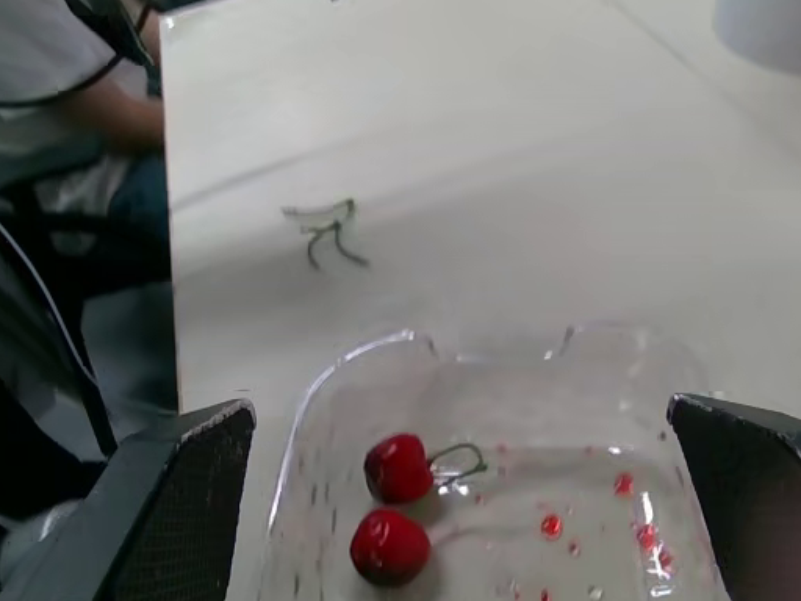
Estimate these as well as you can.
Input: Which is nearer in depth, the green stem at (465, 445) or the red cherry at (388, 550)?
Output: red cherry
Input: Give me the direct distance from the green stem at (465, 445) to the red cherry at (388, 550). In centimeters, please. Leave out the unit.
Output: 6.6
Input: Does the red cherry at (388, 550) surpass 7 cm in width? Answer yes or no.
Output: no
